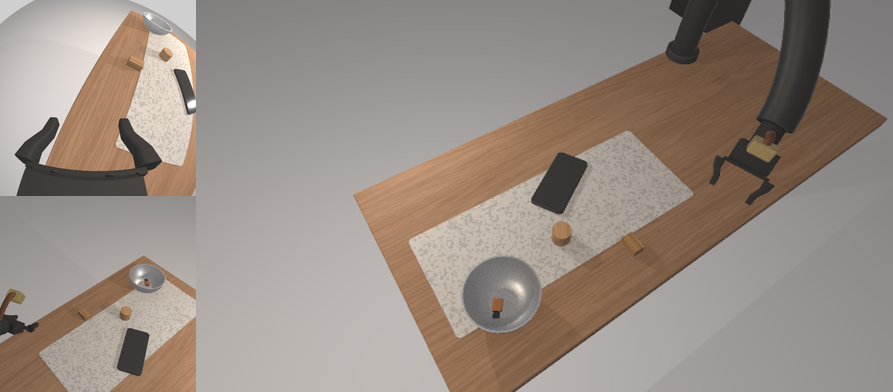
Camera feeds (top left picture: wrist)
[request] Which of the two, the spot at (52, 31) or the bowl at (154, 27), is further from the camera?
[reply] the spot at (52, 31)
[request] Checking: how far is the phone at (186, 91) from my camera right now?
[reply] 23.4 centimetres
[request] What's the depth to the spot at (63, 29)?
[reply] 152.1 centimetres
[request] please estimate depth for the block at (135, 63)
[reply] 22.2 centimetres
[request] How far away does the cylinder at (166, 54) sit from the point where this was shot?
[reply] 24.5 centimetres
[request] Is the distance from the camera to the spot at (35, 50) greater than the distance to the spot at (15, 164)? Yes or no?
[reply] yes
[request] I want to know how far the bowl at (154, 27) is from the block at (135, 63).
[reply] 21.9 centimetres
